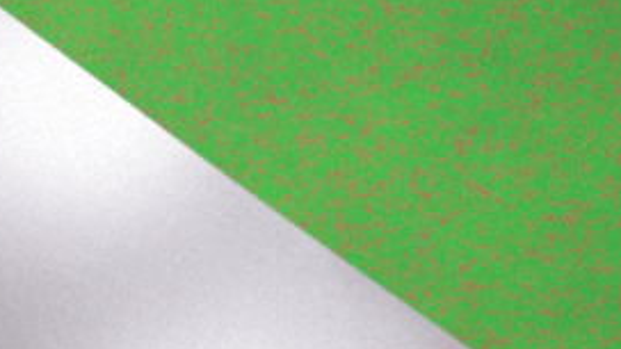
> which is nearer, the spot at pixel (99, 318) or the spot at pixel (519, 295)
spot at pixel (519, 295)
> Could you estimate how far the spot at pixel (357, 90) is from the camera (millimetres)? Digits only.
262
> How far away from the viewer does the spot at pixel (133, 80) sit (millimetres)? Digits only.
284
